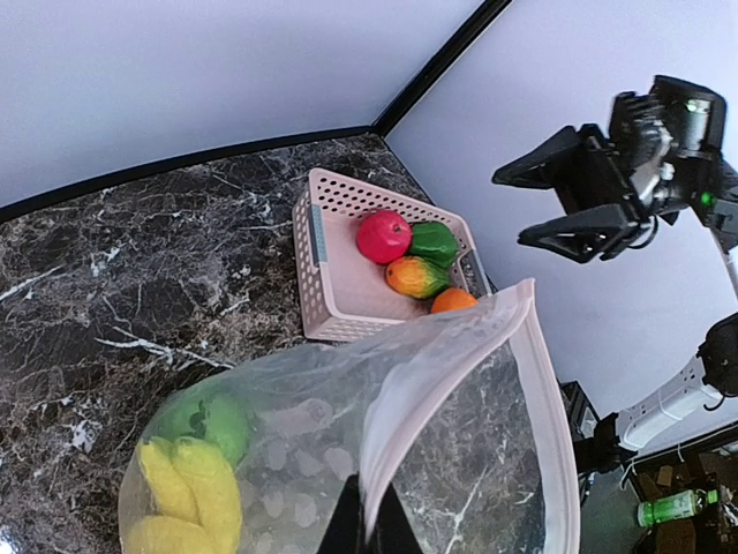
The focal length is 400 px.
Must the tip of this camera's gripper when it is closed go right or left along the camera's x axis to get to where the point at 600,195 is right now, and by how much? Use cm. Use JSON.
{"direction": "right", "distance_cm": 18.0}

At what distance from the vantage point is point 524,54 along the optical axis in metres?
0.621

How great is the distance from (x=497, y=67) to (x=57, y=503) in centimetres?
90.6

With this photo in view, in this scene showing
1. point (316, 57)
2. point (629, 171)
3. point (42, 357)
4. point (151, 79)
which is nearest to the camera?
point (629, 171)

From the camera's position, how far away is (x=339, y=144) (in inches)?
27.39

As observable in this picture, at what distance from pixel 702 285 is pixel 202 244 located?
0.835 metres

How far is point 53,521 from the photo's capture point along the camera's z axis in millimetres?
218

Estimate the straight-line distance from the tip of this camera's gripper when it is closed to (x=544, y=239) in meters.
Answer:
0.241

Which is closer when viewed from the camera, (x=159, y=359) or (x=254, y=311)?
(x=159, y=359)

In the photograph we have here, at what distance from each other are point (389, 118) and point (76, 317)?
714mm

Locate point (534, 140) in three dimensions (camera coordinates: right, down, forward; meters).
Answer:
(0.334, -0.264, 0.673)

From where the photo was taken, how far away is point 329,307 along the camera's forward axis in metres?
0.396

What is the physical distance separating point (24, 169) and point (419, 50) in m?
0.659

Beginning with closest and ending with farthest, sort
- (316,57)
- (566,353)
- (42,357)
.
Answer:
(42,357), (316,57), (566,353)

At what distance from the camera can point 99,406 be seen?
0.294 metres

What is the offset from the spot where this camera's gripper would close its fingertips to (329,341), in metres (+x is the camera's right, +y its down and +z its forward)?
(-0.039, 0.023, 0.393)

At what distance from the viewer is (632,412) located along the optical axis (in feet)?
1.659

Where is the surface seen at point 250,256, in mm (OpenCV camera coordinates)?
(-133, -27, 473)

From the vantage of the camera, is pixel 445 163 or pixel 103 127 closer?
pixel 103 127

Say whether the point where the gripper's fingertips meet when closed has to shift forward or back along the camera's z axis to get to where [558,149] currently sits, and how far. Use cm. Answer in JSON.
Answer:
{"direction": "forward", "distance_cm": 17.5}

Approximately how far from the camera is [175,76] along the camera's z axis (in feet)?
1.228

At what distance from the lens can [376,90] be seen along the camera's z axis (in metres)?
0.710

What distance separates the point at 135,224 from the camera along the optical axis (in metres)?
0.400

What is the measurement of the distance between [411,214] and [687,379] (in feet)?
1.622

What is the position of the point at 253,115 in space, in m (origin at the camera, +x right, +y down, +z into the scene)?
(-0.158, -0.242, 0.541)

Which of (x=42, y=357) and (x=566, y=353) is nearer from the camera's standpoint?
(x=42, y=357)

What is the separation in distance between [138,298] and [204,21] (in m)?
0.298
